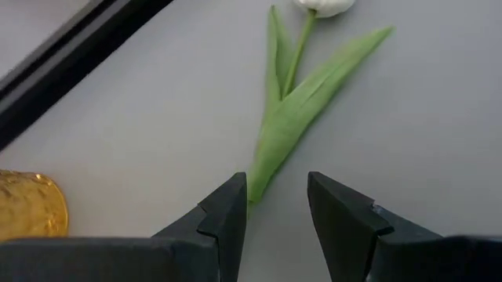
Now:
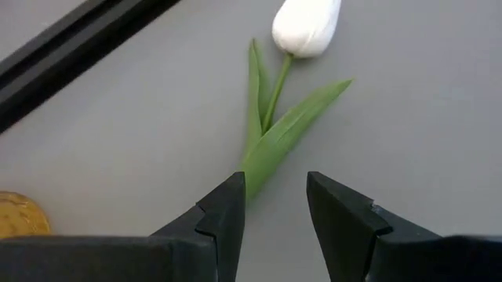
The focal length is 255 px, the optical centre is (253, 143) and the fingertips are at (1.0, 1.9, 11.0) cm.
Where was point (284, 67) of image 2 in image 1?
[305, 26]
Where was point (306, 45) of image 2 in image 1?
out of view
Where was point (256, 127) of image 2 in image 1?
[274, 92]
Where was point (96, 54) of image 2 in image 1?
[112, 42]
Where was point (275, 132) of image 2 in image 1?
[297, 97]
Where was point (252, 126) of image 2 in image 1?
[271, 92]
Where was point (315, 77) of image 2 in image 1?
[343, 37]
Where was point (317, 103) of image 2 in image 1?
[347, 59]
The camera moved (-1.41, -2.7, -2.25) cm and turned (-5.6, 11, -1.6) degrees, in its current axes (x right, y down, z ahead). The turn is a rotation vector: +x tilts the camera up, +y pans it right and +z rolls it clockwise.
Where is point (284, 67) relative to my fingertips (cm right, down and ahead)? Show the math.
Same point in image 1: (305, 26)
Lens distortion: small
Without the rotation = (305, 26) rotated by (5.6, -11, 1.6) degrees = (260, -2)
Disparity in y = -2 - 67 = -69 px
Pixels from centre = -2 - 143 = -145 px
Depth = (focal length * move down - pixels from centre * move ahead) / disparity = (255 * (-2.7) - (-145) * (-2.25)) / (-69) = (-688.5 - 326.25) / (-69) = -1014.75 / (-69) = 14.7 cm
Right of the camera = (x - centre x) * depth / focal length = (284 - 253) * 14.7 / 255 = 1.8 cm
Down from the camera = (y - centre y) * depth / focal length = (67 - 143) * 14.7 / 255 = -4.4 cm
Offset = (right, down, depth) - fingertips = (1.8, -4.4, 14.7) - (1.0, 1.9, 11.0) = (0.8, -6.3, 3.7) cm
Is that point where the fingertips would close? no
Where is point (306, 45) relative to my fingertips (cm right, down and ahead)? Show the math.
Same point in image 1: out of view, so can't triangulate
Depth ≈ 13.7 cm
Right of the camera = (x - centre x) * depth / focal length = (306 - 253) * 13.7 / 255 = 2.8 cm
Down from the camera = (y - centre y) * depth / focal length = (45 - 143) * 13.7 / 255 = -5.3 cm
Offset = (right, down, depth) - fingertips = (2.8, -5.3, 13.7) - (1.0, 1.9, 11.0) = (1.8, -7.2, 2.7) cm
Is that point where the fingertips would close? no
